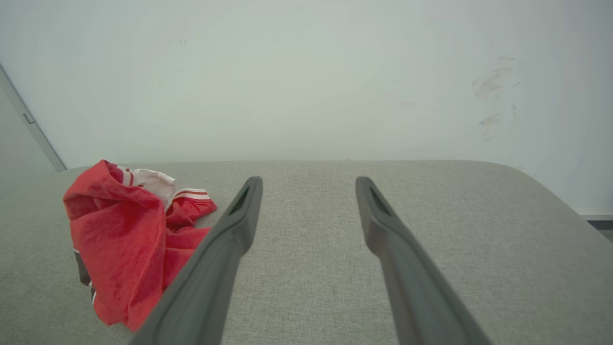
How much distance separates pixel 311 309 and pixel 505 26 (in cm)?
66.3

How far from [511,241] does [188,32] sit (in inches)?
29.02

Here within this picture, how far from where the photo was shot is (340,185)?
38.7 centimetres

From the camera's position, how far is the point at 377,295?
224 mm

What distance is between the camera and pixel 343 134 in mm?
638

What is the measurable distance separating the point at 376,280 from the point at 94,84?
88.2cm

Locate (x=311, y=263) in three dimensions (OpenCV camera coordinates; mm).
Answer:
(7, 105, 259)

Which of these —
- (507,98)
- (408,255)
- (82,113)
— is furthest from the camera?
(82,113)

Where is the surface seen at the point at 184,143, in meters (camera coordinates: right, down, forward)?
(-0.371, -0.078, 0.713)

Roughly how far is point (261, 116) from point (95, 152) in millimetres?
630

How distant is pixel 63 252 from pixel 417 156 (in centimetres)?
74.3

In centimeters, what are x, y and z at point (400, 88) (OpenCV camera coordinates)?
(23.2, -19.6, 56.4)

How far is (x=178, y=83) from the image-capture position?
62.3 centimetres

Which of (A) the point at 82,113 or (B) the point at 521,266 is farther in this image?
(A) the point at 82,113

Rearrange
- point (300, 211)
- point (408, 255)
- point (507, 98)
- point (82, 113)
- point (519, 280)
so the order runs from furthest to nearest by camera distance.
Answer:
point (82, 113) → point (507, 98) → point (300, 211) → point (519, 280) → point (408, 255)

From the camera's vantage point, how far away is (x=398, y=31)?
1.664ft

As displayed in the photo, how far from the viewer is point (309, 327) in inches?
8.06

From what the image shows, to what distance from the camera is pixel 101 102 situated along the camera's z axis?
68.1 cm

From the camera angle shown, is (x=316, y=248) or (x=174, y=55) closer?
(x=316, y=248)

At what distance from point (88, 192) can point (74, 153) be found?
0.877 m

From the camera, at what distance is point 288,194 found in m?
0.376

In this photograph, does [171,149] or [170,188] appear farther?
[171,149]

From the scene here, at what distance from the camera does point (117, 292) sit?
195 millimetres
